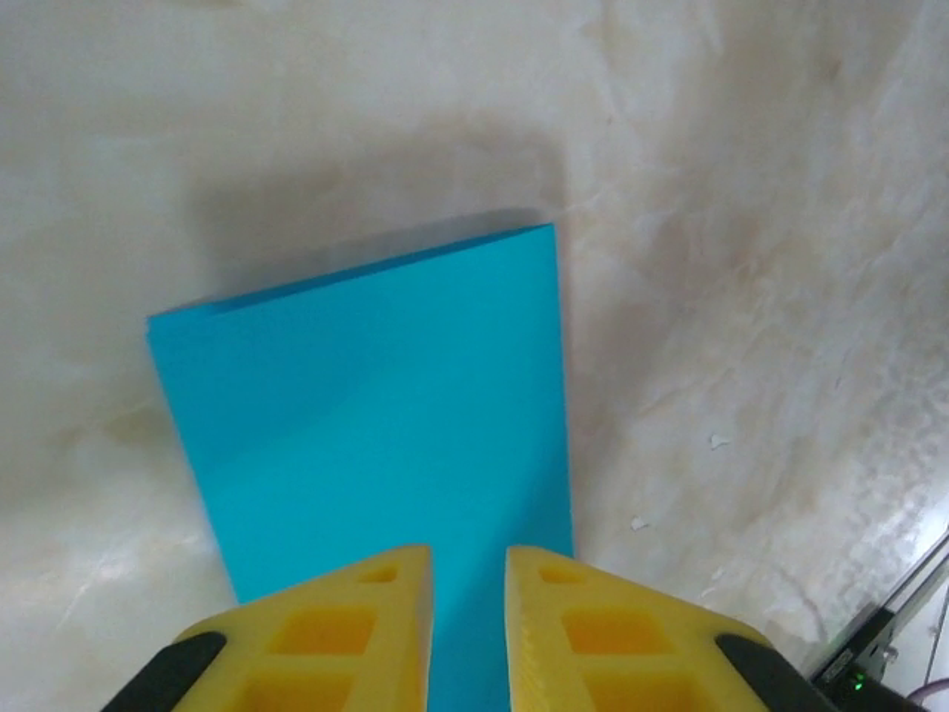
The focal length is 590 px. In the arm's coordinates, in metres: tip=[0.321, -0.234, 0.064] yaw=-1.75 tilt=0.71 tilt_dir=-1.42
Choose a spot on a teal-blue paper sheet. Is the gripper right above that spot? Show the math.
Teal-blue paper sheet: pixel (364, 411)
Going straight down, the gripper lands at: (343, 480)
Offset right in the picture ≈ 0.004 m
Offset up in the picture ≈ 0.015 m
Picture right, in the arm's axes = (cos(yaw), sin(yaw)) = (cos(-1.75), sin(-1.75)) = (-0.178, -0.984)
Picture up, in the arm's axes = (-sin(yaw), cos(yaw)) = (0.984, -0.178)
Move = offset right × picture right + offset up × picture up = 0.004 × (-0.178, -0.984) + 0.015 × (0.984, -0.178) = (0.014, -0.007) m
Target = tip + move = (0.321, -0.234) + (0.014, -0.007) = (0.335, -0.241) m
Length of the move = √(0.014² + (-0.007)²) = 0.016 m
Lined up (within 0.02 m)? 0.016 < 0.02, so yes
